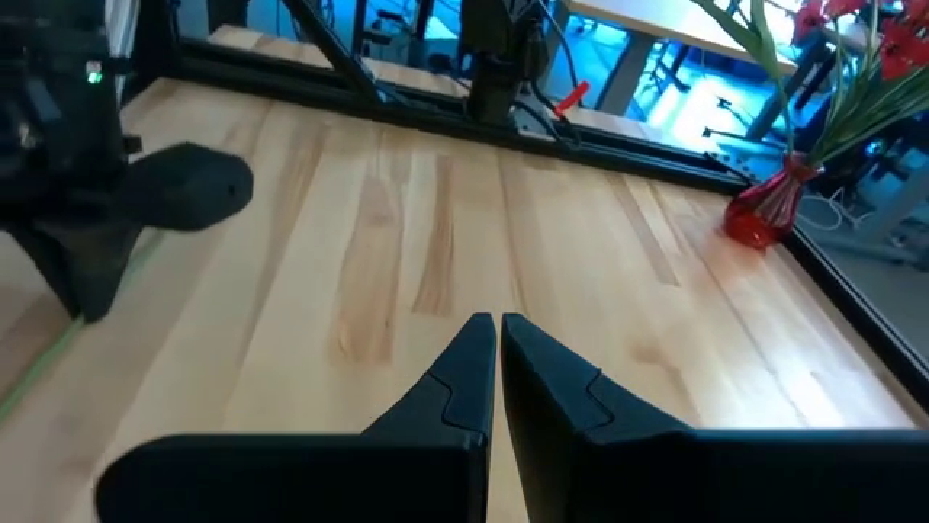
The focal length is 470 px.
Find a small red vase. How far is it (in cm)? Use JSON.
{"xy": [759, 223], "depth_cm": 51.9}
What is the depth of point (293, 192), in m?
0.407
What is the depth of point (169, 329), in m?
0.281
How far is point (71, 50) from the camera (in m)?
0.212
